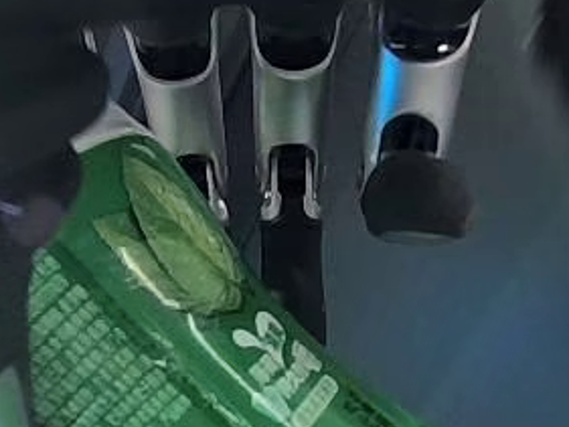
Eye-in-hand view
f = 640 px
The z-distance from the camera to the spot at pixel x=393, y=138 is 14 centimeters.
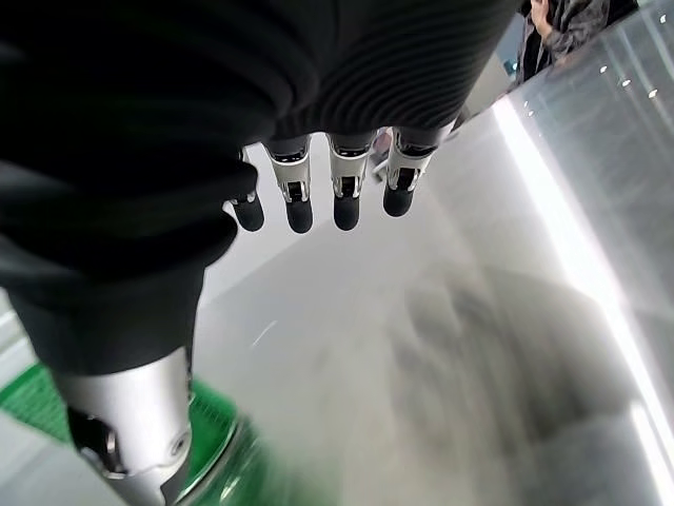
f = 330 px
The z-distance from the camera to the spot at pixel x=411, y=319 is 19 centimeters.
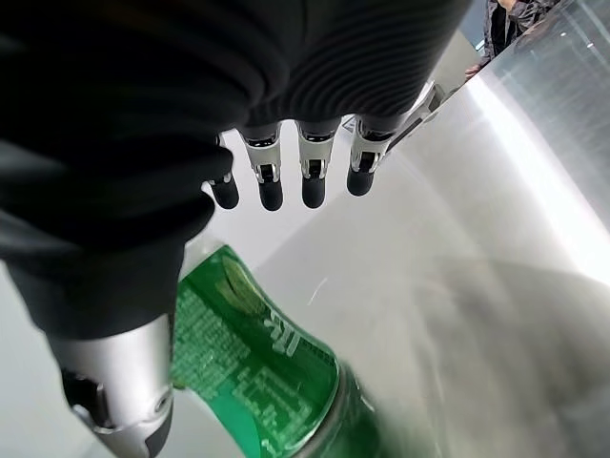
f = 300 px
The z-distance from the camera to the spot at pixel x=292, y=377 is 12 centimeters.
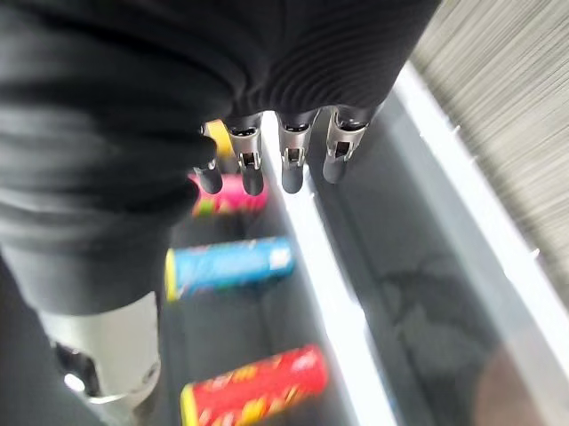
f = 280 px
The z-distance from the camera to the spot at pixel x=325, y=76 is 8 centimeters.
